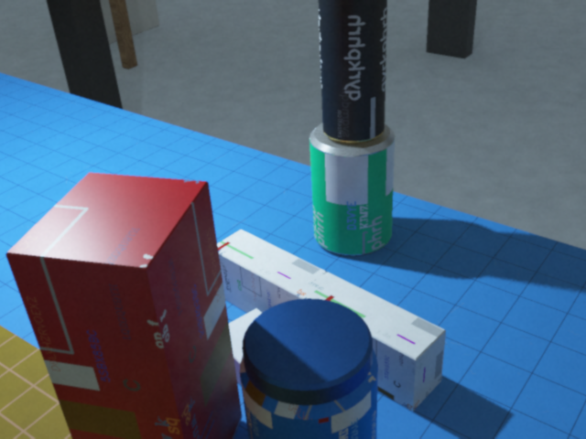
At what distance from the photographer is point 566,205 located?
1.787 meters

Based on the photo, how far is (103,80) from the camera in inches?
68.59

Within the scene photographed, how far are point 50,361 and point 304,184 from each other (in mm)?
421

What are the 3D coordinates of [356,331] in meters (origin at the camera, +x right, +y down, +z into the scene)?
(0.035, 0.061, 0.359)

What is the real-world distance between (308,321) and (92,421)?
5.11 inches

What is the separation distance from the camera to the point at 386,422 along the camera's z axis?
17.45 inches

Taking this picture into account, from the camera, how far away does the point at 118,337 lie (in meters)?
0.316

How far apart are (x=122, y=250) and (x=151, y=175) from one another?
471 millimetres

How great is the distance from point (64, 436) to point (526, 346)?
0.339 m

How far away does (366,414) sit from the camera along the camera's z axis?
356 mm

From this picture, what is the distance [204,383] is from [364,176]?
250mm

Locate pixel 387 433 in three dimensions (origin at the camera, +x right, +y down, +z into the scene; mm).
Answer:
(63, 142, 436)

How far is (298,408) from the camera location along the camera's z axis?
1.107 feet

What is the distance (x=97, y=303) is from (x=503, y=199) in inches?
65.65

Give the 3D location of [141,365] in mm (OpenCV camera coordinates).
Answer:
(-75, 72, 323)

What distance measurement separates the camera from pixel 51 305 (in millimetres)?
315

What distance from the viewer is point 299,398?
332 millimetres

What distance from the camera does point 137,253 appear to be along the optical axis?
296 millimetres
